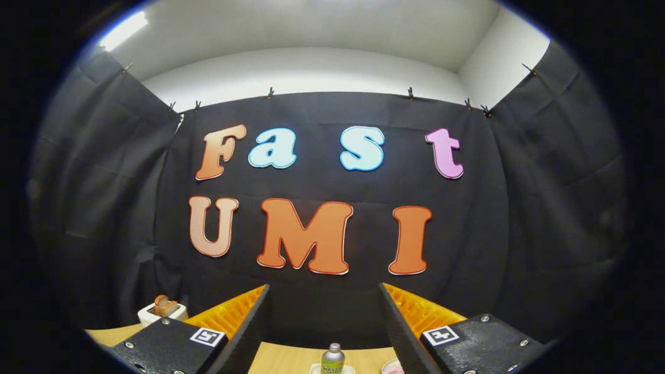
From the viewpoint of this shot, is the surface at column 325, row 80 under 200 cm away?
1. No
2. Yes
2.

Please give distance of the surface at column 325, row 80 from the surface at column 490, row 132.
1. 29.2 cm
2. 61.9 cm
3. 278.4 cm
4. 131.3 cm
4.

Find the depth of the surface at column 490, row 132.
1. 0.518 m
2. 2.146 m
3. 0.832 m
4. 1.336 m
3.

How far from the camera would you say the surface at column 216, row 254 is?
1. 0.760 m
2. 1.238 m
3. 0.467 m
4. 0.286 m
1.

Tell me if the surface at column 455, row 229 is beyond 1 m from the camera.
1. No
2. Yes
1.

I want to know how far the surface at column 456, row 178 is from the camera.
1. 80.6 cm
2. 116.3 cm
1.

